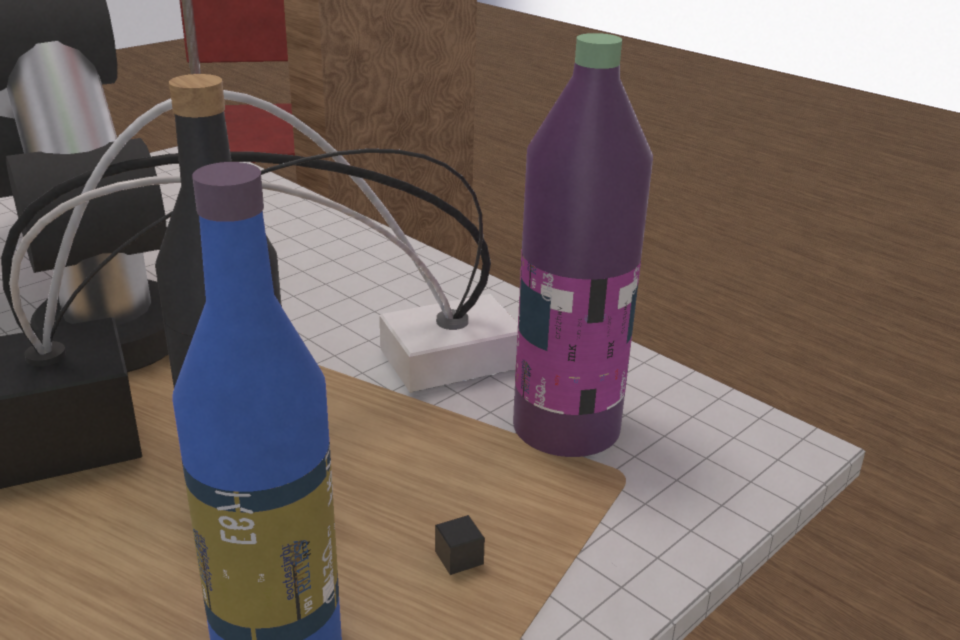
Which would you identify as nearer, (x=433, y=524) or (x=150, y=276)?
(x=433, y=524)

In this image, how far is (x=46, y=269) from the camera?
0.795 m

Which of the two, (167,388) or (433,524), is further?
(167,388)

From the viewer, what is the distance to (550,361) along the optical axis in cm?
71.4

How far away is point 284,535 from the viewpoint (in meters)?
0.494

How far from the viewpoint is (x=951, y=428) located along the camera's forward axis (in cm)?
226.1

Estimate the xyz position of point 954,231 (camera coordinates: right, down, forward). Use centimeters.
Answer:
(161.3, -30.1, 327.7)

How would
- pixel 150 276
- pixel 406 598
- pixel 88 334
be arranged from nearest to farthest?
pixel 406 598 < pixel 88 334 < pixel 150 276

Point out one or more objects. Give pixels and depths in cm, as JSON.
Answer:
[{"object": "block", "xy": [459, 544], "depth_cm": 62.6}]

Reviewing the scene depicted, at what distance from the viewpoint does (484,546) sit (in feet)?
2.089

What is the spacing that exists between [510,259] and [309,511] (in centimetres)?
252.1

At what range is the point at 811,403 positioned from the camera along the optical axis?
7.670ft

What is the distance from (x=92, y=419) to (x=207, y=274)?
31.4 centimetres

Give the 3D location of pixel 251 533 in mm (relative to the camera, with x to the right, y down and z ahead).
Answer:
(-115, 108, 487)

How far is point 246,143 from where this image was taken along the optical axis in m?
2.500

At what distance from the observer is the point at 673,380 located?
0.855 metres

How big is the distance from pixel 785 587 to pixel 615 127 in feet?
4.600

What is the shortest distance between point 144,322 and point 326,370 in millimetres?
165
